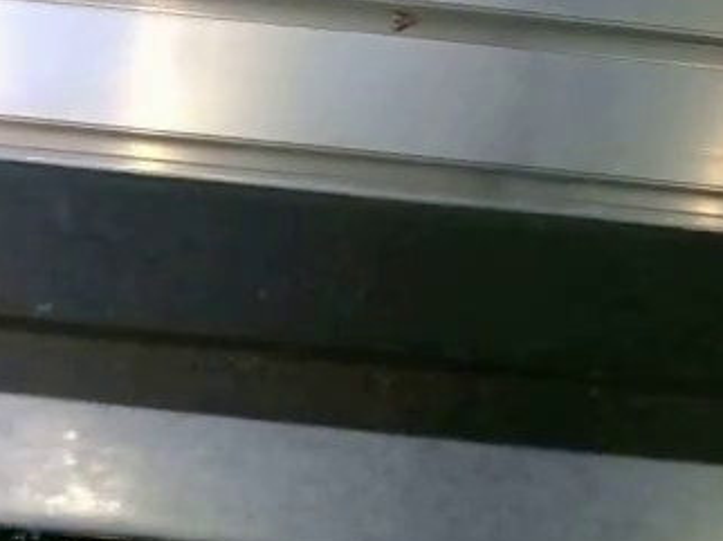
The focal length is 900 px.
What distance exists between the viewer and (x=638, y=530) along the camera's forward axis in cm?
10.9

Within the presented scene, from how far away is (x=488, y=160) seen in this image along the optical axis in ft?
0.74

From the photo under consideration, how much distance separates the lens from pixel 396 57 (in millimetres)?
227

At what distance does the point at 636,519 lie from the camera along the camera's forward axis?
0.356 ft

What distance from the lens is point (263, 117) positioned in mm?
226

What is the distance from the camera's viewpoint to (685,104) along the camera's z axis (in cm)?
22.5

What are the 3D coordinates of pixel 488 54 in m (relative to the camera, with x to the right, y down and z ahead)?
(0.033, -0.055, 0.227)

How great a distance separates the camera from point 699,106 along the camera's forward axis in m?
0.23

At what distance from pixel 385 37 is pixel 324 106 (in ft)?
0.08

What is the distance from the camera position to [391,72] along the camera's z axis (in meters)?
0.23

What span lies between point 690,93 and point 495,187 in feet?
0.18

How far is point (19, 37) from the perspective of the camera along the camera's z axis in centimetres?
22.7

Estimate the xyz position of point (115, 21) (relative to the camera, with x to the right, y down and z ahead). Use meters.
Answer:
(-0.063, -0.064, 0.227)

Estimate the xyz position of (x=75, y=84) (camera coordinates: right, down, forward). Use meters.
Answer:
(-0.072, -0.047, 0.226)

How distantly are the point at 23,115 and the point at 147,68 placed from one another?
3.3cm
